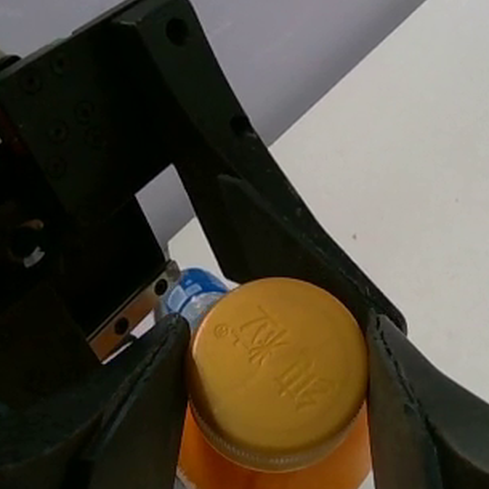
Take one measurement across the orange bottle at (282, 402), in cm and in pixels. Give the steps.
Actual span ≈ 3.6 cm
Endpoints: (189, 402), (363, 402)
Span in the image = 363 - 189 = 174 px
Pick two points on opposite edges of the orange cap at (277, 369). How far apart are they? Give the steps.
Actual span ≈ 4.1 cm
Endpoints: (277, 278), (277, 470)
Span in the image = 470 - 278 = 192 px
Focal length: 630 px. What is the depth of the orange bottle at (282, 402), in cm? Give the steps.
Depth = focal length × actual span / span in the image = 630 × 3.6 / 174 = 13.0 cm
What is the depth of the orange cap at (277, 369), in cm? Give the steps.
Depth = focal length × actual span / span in the image = 630 × 4.1 / 192 = 13.5 cm
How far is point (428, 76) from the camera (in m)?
0.634
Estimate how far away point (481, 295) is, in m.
0.437
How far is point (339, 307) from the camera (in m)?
0.139
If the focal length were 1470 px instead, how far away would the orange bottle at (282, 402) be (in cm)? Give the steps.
Depth = focal length × actual span / span in the image = 1470 × 3.6 / 174 = 30.4 cm
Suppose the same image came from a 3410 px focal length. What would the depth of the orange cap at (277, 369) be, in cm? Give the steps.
Depth = focal length × actual span / span in the image = 3410 × 4.1 / 192 = 72.8 cm
